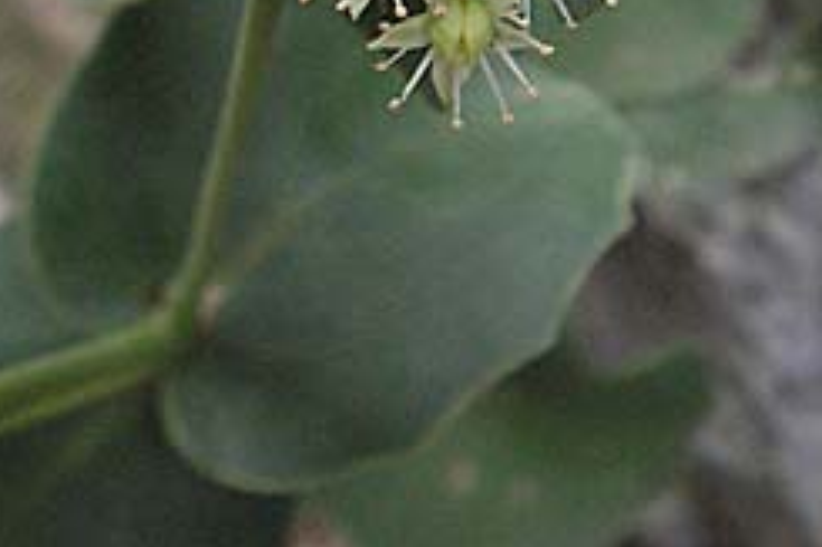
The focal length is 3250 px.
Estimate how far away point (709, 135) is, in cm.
28.1
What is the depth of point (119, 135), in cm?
23.5
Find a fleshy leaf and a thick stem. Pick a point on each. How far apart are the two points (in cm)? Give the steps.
Fleshy leaf: at (320, 233), depth ≈ 23.1 cm
Thick stem: at (186, 290), depth ≈ 22.3 cm
Difference across the image ≈ 1.0 cm
Depth difference = 23.1 - 22.3 = 0.8 cm
Straight-line distance = √(difference across the image² + depth difference²) = √(1.0² + 0.8²) = 1.3 cm
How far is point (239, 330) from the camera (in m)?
0.230
